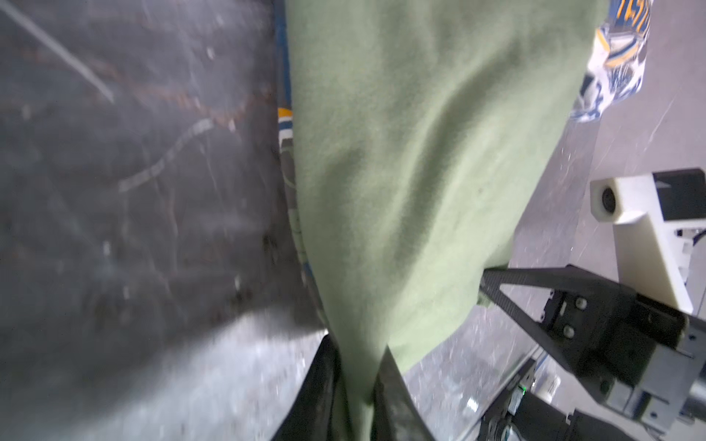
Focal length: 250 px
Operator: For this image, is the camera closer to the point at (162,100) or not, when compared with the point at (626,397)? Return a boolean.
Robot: true
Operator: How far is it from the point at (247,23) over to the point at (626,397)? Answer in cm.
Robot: 26.0 cm
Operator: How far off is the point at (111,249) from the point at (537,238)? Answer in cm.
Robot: 44.9 cm
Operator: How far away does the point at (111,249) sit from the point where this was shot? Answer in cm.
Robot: 7.5 cm
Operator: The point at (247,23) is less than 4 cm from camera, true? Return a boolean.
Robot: false
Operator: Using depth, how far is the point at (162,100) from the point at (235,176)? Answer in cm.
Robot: 3.0 cm
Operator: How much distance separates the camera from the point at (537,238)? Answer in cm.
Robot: 36.1 cm
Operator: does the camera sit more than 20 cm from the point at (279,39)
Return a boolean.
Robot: false
